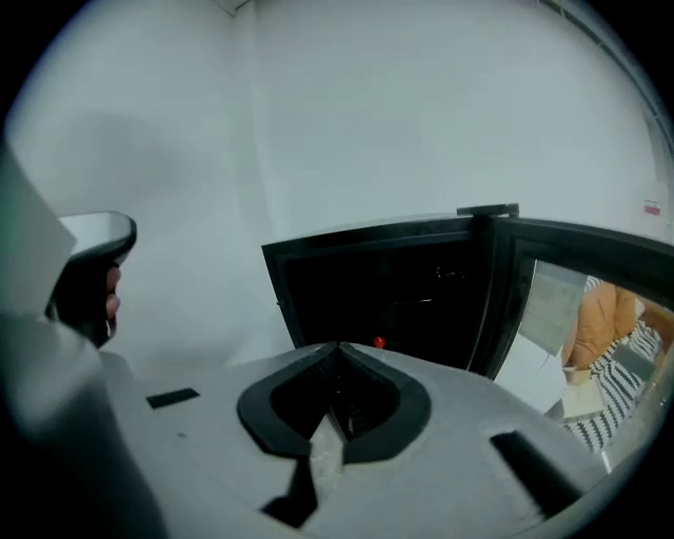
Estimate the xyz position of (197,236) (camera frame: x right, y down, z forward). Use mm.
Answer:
(-447, -97, 405)

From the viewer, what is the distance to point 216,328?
1.441 feet

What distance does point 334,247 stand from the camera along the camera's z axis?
0.247 metres

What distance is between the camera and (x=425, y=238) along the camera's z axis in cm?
20.8

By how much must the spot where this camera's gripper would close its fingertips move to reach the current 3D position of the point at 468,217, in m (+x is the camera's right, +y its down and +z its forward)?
(0.190, -0.123, 0.076)

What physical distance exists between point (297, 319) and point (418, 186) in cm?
53.2

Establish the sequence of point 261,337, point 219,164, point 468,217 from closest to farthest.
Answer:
point 468,217 < point 219,164 < point 261,337

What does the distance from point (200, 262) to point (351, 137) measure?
0.644 metres

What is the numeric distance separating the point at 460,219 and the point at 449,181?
15.09 inches

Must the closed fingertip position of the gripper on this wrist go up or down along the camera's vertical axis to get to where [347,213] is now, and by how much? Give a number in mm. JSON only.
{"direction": "up", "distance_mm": 242}

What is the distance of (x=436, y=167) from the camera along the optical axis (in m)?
0.427

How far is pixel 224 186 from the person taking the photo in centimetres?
49.7

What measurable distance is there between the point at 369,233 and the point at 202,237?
0.525 metres

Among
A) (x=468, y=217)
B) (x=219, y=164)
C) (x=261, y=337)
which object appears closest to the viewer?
(x=468, y=217)

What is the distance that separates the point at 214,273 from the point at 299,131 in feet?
1.936

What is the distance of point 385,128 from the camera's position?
41.9cm

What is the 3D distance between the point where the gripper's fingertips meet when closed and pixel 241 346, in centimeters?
61.6

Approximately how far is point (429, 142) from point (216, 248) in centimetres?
80.4

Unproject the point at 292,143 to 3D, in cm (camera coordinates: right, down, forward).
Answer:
(-17.0, -45.7, 49.1)

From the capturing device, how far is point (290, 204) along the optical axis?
567mm

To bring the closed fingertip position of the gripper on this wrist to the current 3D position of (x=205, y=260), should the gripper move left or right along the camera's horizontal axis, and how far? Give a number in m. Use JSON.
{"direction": "left", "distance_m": 0.425}

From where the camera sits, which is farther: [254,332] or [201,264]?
[254,332]

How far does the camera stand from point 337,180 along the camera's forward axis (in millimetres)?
510

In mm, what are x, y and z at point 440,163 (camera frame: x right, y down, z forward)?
(339, -342, 418)

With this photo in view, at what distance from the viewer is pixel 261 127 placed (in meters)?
0.478

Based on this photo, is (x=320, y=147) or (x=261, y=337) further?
(x=261, y=337)

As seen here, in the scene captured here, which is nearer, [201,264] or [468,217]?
[468,217]
